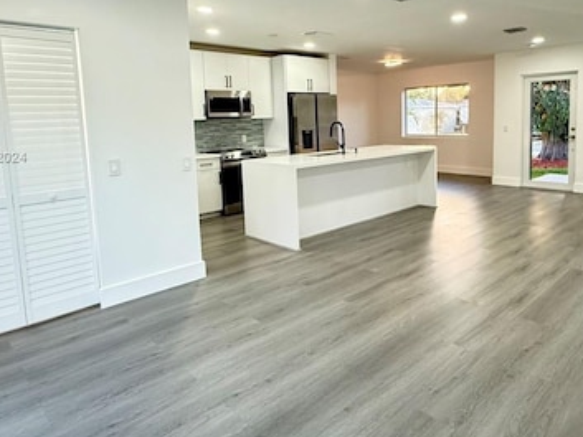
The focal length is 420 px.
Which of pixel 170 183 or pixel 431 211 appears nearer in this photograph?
pixel 170 183

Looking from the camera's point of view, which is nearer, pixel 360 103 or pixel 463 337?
pixel 463 337

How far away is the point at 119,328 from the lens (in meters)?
3.25

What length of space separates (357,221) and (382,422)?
12.1 feet

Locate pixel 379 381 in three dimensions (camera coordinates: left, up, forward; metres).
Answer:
(-0.49, -0.86, 2.38)

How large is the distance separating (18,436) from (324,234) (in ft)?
11.3

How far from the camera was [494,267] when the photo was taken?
12.3 ft

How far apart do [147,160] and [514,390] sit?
3.04 metres

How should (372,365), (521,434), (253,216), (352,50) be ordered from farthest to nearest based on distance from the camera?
(352,50)
(253,216)
(372,365)
(521,434)

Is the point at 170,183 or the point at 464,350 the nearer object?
the point at 464,350

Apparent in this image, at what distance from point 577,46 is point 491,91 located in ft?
7.40

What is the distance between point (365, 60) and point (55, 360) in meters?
7.29

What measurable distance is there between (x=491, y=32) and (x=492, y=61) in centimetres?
323

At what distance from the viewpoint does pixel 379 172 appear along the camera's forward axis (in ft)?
18.9

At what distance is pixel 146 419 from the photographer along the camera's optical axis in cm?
231

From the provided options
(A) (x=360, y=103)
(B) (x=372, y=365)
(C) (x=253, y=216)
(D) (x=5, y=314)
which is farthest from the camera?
(A) (x=360, y=103)

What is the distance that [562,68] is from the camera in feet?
21.3

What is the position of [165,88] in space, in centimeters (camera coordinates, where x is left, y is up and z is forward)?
(102, 111, 355)

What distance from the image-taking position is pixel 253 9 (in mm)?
4293

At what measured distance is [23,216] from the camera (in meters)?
3.21

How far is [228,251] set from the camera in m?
4.80

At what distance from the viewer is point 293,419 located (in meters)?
2.19

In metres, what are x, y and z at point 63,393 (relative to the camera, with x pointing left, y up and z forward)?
(1.18, -0.89, 2.59)
